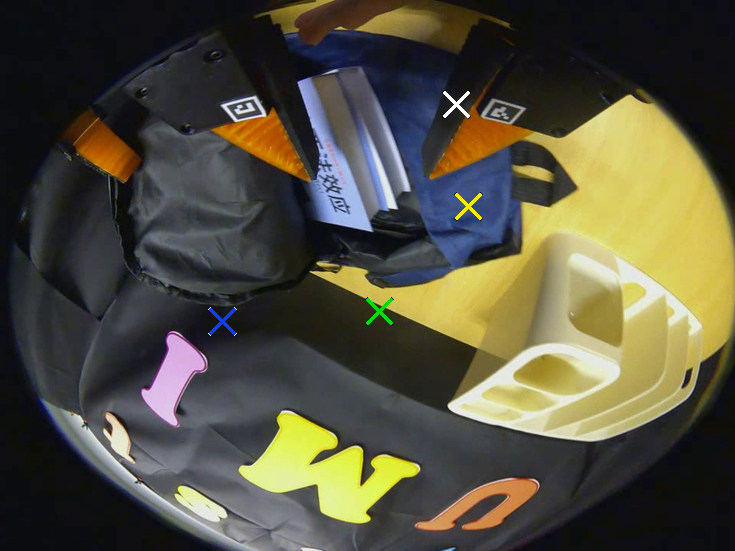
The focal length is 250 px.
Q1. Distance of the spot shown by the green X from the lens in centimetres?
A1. 55.6 centimetres

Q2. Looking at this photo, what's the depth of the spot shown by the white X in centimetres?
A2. 6.6 centimetres

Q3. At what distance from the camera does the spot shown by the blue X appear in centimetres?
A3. 49.8 centimetres

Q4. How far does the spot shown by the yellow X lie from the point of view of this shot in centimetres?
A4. 19.3 centimetres

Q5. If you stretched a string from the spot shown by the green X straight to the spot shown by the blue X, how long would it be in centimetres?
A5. 38.1 centimetres

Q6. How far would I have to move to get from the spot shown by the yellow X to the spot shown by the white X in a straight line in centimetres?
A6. 13.9 centimetres

